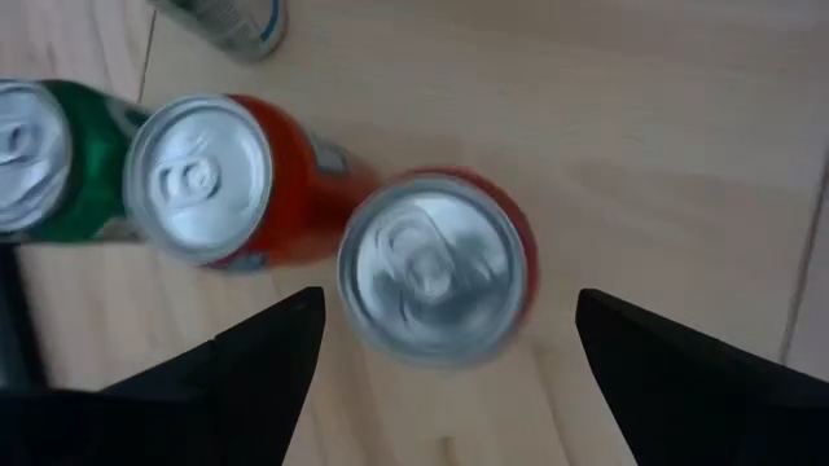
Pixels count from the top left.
Prompt: Say the move that gets the fingers lined up with the Coca-Cola can at (434, 269).
Response: left: 0.005 m and up: 0.006 m

Prompt: what is distance of the Coca-Cola can at (434, 269) to the camera
Response: around 0.118 m

